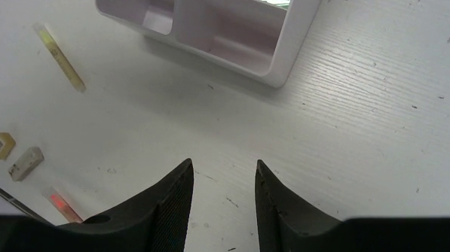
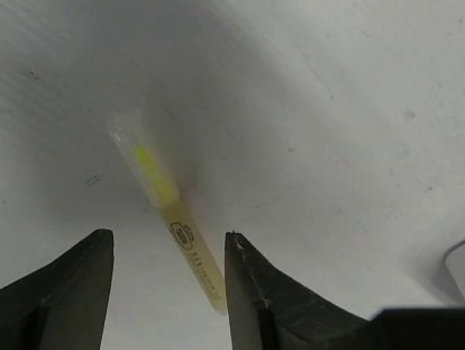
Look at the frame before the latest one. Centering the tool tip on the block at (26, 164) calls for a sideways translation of 28 centimeters left.
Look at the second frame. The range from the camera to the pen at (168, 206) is 18 centimeters.
